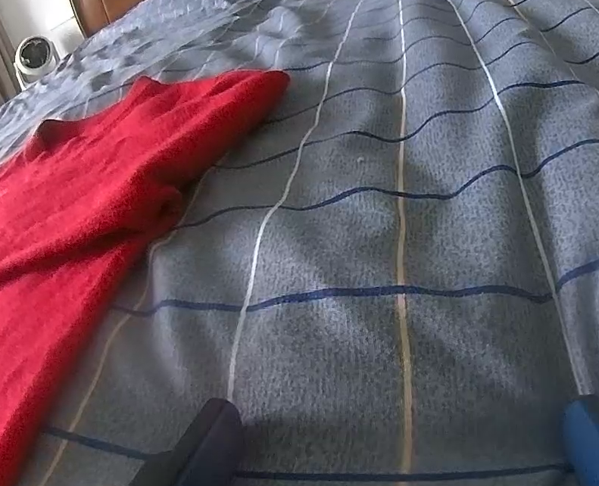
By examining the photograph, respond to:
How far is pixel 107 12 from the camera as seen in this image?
1.70m

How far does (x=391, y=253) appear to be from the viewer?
0.13 metres

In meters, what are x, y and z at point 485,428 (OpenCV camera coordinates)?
(0.038, 0.040, 0.088)

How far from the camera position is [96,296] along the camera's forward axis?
15.5 centimetres

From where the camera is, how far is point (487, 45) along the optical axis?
0.23m

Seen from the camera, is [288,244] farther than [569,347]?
Yes

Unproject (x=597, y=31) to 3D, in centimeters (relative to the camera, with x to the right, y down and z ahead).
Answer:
(16.0, -12.6, 20.6)

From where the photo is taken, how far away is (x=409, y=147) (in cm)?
17.5

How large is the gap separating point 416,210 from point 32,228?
20.6cm

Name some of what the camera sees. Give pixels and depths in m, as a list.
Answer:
- bed (470,213): 0.133 m

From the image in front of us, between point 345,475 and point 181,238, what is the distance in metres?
0.11

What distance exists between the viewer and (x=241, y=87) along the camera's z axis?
0.805 ft

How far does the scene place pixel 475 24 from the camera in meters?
0.26

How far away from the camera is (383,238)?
136 millimetres

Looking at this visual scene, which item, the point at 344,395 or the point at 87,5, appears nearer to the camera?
the point at 344,395

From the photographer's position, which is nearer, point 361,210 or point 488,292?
point 488,292

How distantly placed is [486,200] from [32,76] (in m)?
2.32

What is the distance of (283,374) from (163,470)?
41mm
